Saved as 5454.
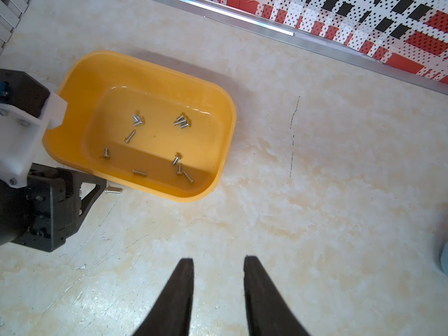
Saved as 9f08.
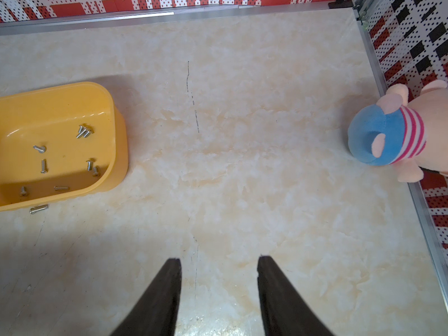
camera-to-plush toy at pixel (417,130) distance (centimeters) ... 27.0
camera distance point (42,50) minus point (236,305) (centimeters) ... 9.1
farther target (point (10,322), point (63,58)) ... point (63,58)
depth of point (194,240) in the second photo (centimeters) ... 29.9
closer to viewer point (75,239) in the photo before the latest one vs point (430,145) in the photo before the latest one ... point (75,239) in the photo before the latest one
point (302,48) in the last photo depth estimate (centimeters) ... 38.9
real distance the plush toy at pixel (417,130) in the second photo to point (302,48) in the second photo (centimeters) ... 24.1
